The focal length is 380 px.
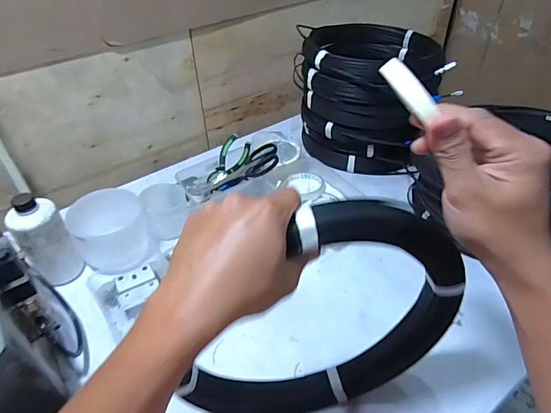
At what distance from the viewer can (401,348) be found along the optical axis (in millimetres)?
448

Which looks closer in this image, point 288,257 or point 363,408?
point 288,257

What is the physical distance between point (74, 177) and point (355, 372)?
2.515ft

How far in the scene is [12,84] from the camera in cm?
72.0

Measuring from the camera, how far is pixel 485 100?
4.490ft

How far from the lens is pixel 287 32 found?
1041 mm

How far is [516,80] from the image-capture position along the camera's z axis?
126.5 centimetres

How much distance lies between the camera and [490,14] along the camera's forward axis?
126.7 centimetres

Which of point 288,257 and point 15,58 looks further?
point 15,58

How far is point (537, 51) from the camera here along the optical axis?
1.19 meters

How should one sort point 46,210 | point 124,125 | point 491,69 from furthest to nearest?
point 491,69 > point 124,125 > point 46,210

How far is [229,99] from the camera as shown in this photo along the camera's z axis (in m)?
1.06

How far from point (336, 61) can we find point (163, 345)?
633 mm

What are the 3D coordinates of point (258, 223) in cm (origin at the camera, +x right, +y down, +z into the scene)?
(-1.2, 1.2, 27.1)

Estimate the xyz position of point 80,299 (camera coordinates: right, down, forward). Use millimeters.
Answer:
(-330, 158, 637)

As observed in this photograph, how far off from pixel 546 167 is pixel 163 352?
0.28 m

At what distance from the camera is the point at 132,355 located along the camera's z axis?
0.24m

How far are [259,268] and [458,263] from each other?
21.5cm

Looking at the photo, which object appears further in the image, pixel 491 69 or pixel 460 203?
pixel 491 69

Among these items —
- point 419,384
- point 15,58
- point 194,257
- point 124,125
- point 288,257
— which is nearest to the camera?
point 194,257

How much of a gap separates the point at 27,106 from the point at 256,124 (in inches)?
23.17

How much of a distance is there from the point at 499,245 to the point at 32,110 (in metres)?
0.85

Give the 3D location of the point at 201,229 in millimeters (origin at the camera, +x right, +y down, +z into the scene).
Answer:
(-54, 17, 280)
